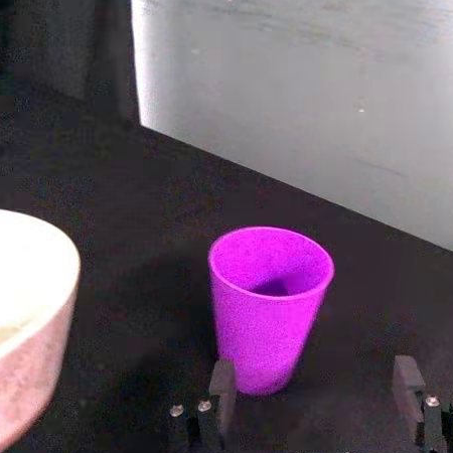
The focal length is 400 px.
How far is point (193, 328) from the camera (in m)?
0.277
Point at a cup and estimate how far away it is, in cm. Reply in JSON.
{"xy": [267, 305], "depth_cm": 19.2}
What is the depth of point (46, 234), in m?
0.217
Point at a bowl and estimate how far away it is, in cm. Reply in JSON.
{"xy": [7, 315], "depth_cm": 23.3}
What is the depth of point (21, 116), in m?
0.563
